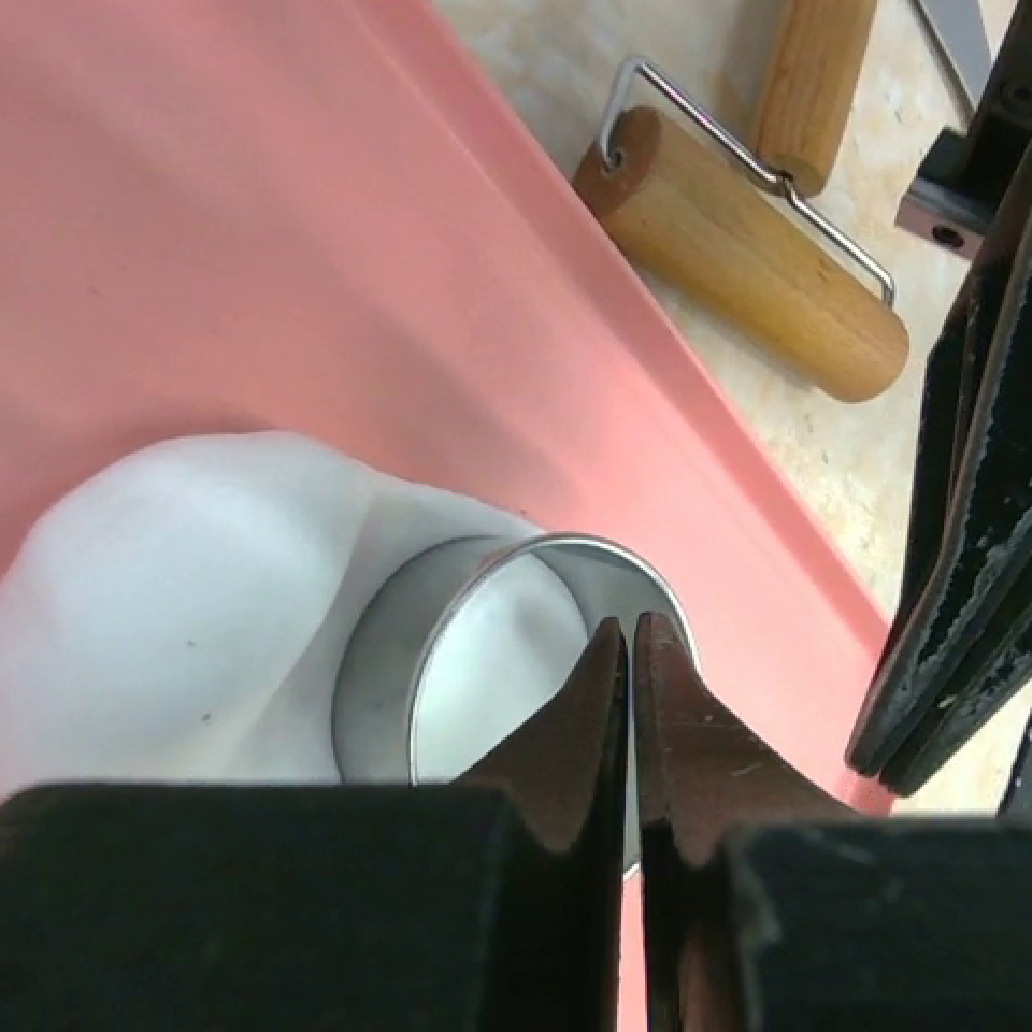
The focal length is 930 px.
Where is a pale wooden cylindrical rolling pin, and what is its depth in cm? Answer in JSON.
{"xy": [686, 220], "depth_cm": 20.6}
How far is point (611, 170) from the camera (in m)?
0.205
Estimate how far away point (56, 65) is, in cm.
14.4
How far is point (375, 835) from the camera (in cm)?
3.3
